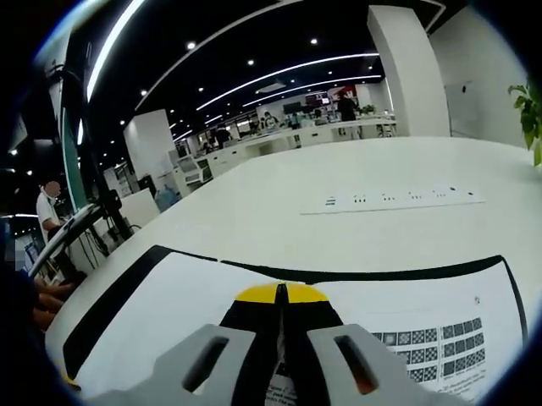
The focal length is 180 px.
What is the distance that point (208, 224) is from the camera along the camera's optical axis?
289mm

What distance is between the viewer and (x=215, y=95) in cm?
452.0

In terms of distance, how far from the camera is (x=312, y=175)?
380mm

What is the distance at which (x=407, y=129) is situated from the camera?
1.714 metres

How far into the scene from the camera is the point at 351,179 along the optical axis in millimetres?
302

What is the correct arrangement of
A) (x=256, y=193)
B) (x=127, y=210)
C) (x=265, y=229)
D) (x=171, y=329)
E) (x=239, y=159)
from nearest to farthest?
(x=171, y=329) → (x=265, y=229) → (x=256, y=193) → (x=127, y=210) → (x=239, y=159)

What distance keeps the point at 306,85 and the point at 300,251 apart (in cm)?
630.8

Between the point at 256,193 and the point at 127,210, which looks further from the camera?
the point at 127,210

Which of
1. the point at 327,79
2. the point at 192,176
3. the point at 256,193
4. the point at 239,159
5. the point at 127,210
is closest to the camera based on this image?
the point at 256,193

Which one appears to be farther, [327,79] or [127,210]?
[327,79]

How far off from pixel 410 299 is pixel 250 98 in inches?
242.40

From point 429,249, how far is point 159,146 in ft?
16.402

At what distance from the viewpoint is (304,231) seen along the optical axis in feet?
0.659

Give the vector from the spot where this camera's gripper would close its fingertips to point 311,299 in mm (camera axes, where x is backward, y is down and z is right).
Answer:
(41, -13, 13)

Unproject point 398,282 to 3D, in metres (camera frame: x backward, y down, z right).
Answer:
(-0.094, 0.050, 0.081)

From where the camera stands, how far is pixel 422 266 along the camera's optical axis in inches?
4.04

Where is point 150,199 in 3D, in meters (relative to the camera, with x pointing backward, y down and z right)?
(-1.559, -0.094, -1.368)

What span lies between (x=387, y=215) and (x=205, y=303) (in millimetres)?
208

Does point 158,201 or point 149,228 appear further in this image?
point 158,201

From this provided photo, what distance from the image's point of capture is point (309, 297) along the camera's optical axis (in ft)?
0.283

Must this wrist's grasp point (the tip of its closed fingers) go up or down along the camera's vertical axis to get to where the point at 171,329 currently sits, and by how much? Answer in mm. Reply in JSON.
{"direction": "down", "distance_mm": 40}

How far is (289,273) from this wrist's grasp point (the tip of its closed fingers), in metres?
0.023

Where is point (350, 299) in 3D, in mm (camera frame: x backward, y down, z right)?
(-97, 58, 46)

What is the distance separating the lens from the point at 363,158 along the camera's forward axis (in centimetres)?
40.8

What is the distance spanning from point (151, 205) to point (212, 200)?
5.454ft

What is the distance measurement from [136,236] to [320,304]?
1.532ft

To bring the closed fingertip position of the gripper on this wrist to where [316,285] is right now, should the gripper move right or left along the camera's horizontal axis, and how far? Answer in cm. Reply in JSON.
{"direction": "right", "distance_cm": 2.3}
